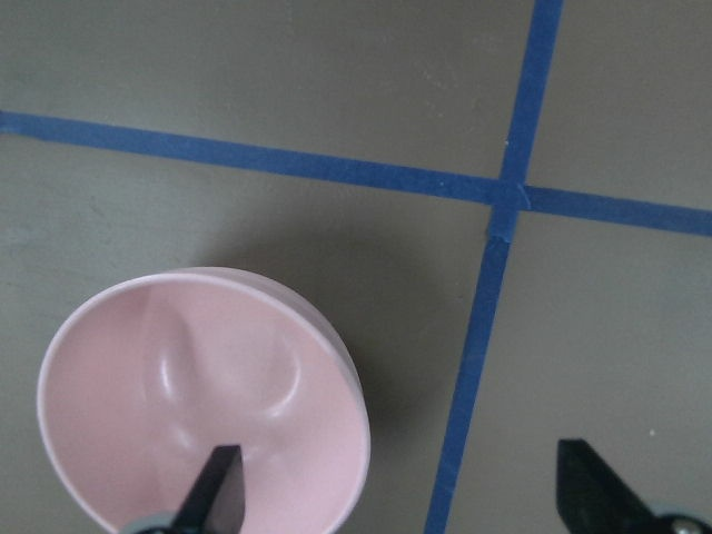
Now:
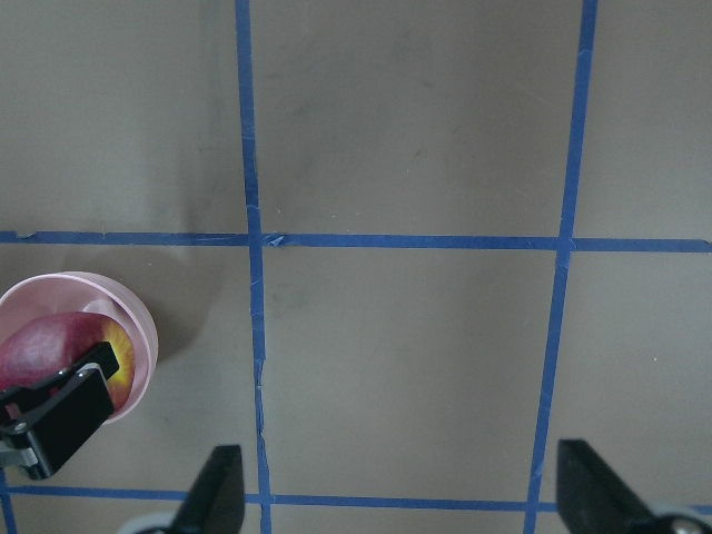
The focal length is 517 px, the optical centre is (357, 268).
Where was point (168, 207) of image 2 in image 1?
out of view
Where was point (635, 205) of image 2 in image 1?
[657, 132]
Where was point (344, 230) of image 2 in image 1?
[97, 116]
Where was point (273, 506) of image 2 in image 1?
out of view
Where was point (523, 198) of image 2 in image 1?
[436, 91]
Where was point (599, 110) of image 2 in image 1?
out of view
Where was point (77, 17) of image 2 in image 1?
out of view
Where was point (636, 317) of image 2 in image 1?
[628, 353]
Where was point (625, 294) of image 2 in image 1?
[613, 306]
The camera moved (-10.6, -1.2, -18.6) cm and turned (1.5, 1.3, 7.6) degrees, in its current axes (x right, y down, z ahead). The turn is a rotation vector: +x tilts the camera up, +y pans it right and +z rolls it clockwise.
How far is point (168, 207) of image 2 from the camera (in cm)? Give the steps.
Same point in image 1: out of view, so can't triangulate
Depth by eye ~ 39.3 cm
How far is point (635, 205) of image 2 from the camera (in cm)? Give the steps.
Same point in image 1: (657, 132)
Lens distortion: small
Corrected for the turn = (657, 132) rotated by (-1.5, -1.3, -7.6) degrees = (620, 111)
Parallax in y = 111 - 205 = -94 px
Pixels from centre = 111 - 268 = -157 px
Depth = (focal length * move down - pixels from centre * move ahead) / parallax = (517 * (-1.2) - (-157) * (-18.6)) / (-94) = (-620.4 - 2920.2) / (-94) = -3540.6 / (-94) = 37.7 cm
